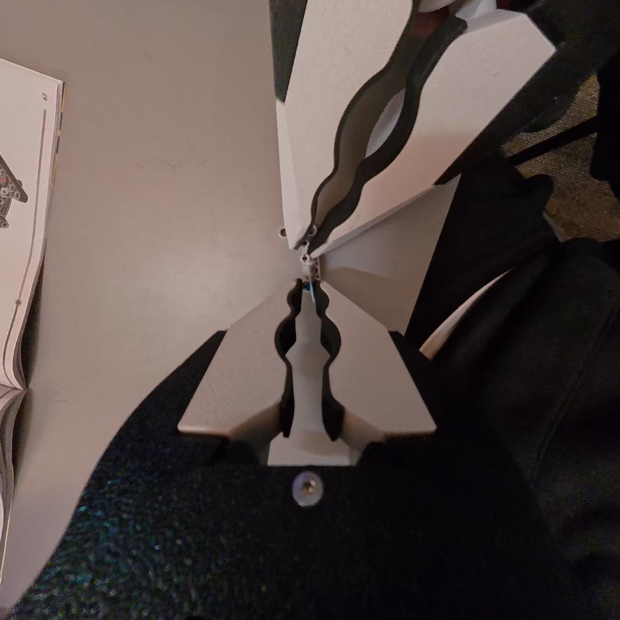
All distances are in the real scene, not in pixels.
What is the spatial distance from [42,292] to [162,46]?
0.535ft

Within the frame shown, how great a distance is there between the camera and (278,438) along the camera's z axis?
0.643 feet

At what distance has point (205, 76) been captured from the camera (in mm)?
145

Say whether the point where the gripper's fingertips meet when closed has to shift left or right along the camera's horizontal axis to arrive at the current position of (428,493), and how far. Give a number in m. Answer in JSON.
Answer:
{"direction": "right", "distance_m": 0.022}

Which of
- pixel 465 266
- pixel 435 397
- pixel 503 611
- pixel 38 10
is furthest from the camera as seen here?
pixel 465 266

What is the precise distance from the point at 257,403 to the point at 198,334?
0.407ft

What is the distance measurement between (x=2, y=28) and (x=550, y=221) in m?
0.428

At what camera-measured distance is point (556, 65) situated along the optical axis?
69 millimetres

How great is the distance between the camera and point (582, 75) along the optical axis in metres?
0.071

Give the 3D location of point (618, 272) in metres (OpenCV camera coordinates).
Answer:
(0.233, -0.028, 0.197)

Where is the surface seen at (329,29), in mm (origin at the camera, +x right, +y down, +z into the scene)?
(5, -72, 67)

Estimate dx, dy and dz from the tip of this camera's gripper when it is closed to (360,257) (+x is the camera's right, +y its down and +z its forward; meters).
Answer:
(0.033, -0.020, 0.017)

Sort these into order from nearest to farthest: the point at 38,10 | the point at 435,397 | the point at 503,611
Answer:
the point at 503,611
the point at 435,397
the point at 38,10

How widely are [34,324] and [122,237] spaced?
86 mm

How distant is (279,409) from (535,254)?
0.278 metres

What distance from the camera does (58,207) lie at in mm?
157

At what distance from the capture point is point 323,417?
0.083 metres

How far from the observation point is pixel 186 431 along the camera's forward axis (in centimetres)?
6.4

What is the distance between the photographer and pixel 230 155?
0.507 feet

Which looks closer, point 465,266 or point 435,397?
point 435,397

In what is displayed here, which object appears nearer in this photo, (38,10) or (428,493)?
(428,493)

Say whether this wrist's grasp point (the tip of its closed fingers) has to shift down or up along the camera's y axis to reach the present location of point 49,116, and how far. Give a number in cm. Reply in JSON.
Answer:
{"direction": "up", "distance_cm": 9.5}

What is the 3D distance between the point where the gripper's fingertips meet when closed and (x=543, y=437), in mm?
175

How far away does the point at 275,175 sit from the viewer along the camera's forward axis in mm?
158

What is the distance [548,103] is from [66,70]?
22.5 centimetres

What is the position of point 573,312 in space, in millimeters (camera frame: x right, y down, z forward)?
(188, 1, 185)
